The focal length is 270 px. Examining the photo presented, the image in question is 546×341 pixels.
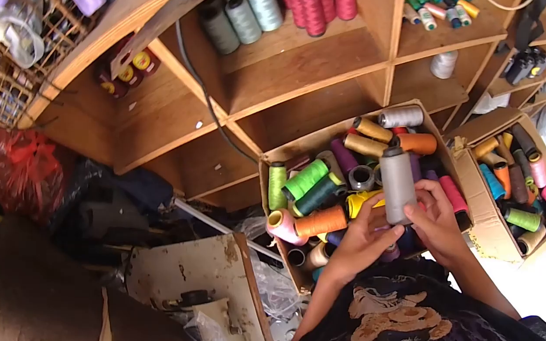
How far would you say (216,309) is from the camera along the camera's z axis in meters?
0.579

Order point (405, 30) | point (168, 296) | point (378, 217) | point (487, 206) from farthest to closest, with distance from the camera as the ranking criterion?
point (168, 296)
point (487, 206)
point (405, 30)
point (378, 217)

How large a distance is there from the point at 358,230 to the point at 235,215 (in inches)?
37.48

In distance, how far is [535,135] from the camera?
20.20 inches

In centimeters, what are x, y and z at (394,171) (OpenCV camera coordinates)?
(16.6, 0.2, 34.0)

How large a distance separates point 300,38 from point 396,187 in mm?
370

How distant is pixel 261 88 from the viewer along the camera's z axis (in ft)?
1.628

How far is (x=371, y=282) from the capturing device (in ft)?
1.154

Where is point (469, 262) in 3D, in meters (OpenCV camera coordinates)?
(0.262, 0.134, 0.281)

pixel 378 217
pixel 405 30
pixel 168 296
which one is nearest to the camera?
pixel 378 217

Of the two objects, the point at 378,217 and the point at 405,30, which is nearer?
the point at 378,217

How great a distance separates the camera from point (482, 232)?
2.003 feet

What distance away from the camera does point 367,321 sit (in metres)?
0.260

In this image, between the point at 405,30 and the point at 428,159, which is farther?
the point at 428,159

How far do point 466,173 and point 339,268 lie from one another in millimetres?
514

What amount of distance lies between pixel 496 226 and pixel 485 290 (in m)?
0.387

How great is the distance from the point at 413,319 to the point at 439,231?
0.413 feet

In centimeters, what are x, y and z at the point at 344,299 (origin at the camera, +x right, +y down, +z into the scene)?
(9.5, 18.8, 34.6)

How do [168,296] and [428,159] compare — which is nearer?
[428,159]

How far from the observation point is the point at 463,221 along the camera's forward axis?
484 millimetres

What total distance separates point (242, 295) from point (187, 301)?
152 millimetres

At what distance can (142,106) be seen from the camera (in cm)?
60.2

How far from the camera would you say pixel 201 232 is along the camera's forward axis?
1122 millimetres
